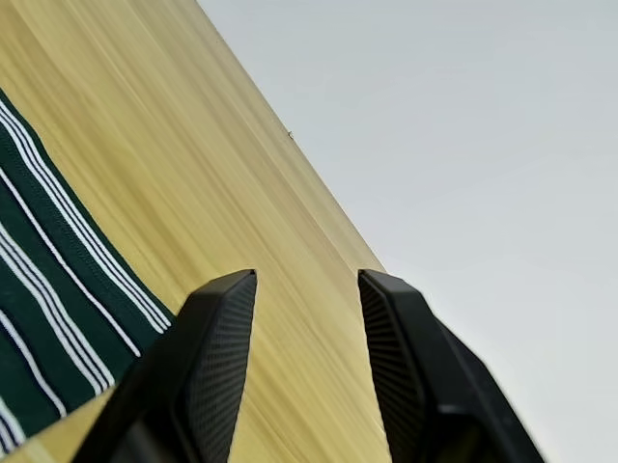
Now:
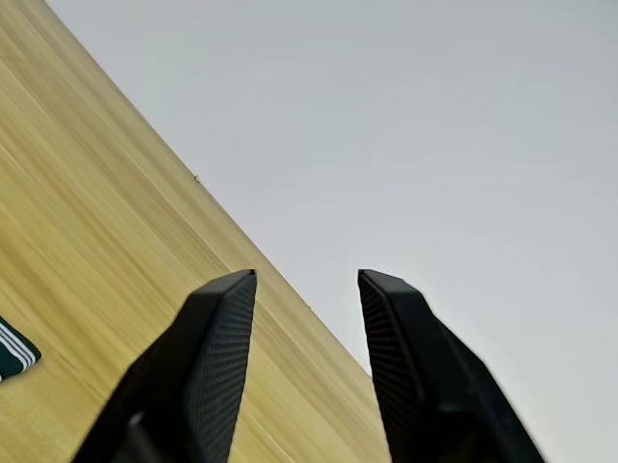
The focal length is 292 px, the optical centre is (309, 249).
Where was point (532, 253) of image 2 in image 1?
out of view
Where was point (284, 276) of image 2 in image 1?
[372, 256]
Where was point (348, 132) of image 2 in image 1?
[478, 92]
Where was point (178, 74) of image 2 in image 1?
[283, 23]
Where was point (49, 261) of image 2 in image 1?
[176, 224]
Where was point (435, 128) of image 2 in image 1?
[598, 92]
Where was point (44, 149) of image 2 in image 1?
[163, 98]
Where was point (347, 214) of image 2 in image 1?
[459, 193]
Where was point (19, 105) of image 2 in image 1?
[137, 47]
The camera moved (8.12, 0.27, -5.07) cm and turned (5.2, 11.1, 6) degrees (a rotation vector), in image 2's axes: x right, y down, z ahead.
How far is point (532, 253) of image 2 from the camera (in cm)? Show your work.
Match in image 1: out of view, so can't triangulate
Depth by eye ≈ 64.5 cm
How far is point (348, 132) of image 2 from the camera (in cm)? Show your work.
Match in image 1: (478, 92)
Lens distortion: small
Without the rotation = (478, 92) rotated by (-5.2, -11.1, -6) degrees = (391, 123)
Parallax in x = 391 − 348 = 43 px
Pixels from centre = 391 − 309 = 82 px
Depth = (focal length × move right − pixels from centre × move ahead) / parallax = (292 × 8.12 − 82 × (-5.07)) / 43 = (2371.04 − (-415.74)) / 43 = 2786.78 / 43 = 64.8 cm
